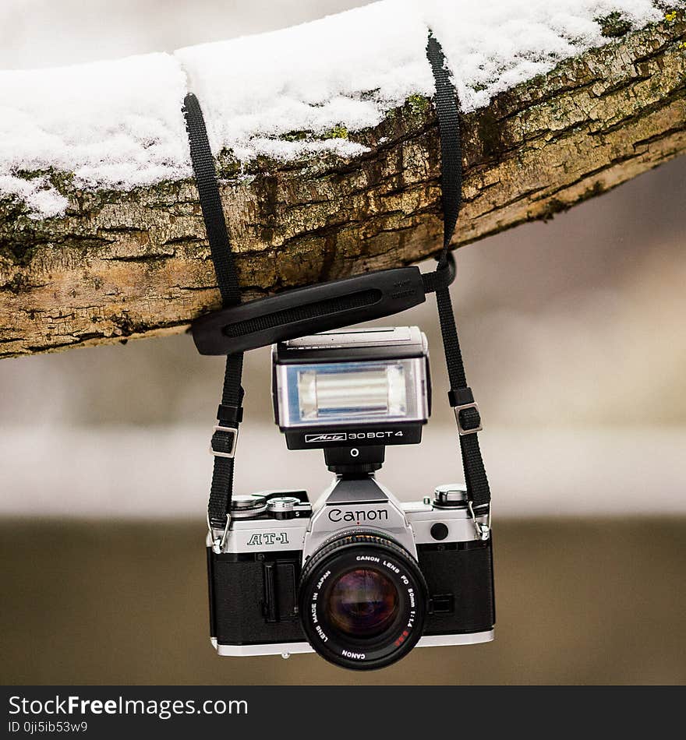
(1) How wide do my fingers need to spread to hold the black nylon strap at column 440, row 286, in millimetres?
Solution: Somewhere near 11 millimeters.
(2) Jaw opening for the lens glass element, in millimetres?
Solution: Roughly 36 millimeters.
(3) Give your best guess for how wide the lens barrel is. Report lengths in millimetres.
Solution: The lens barrel: about 63 millimeters.
(4) Not the length, the width: how wide is the camera at column 355, row 526, in millimetres?
Solution: It measures about 126 millimeters.
